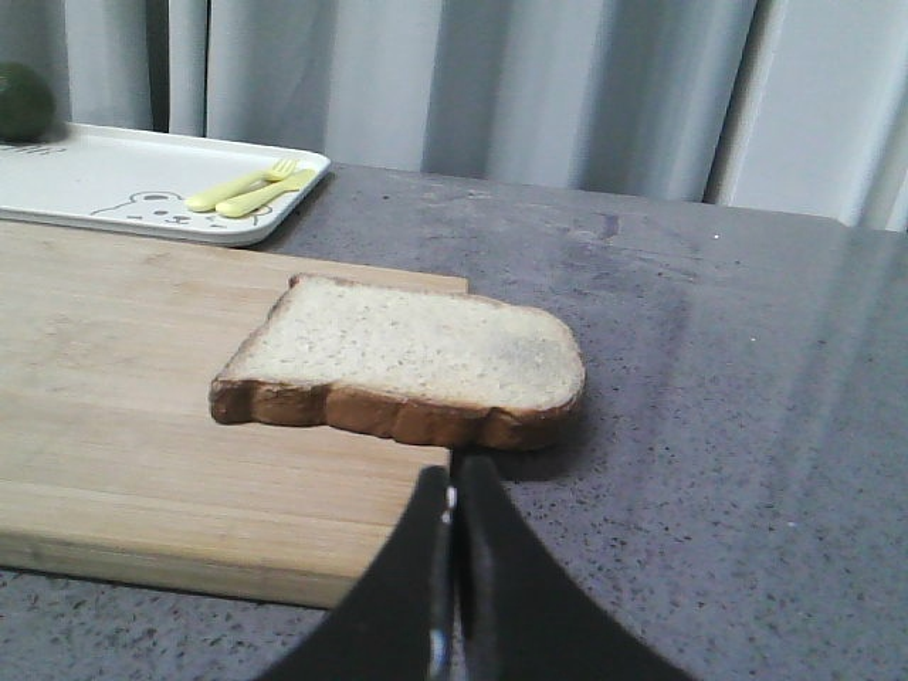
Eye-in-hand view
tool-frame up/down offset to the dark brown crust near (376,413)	4.9 cm down
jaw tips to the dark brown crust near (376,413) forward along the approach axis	12.9 cm
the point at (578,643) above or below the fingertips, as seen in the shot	below
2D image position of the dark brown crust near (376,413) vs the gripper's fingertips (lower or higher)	higher
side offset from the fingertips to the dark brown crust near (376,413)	3.0 cm to the left
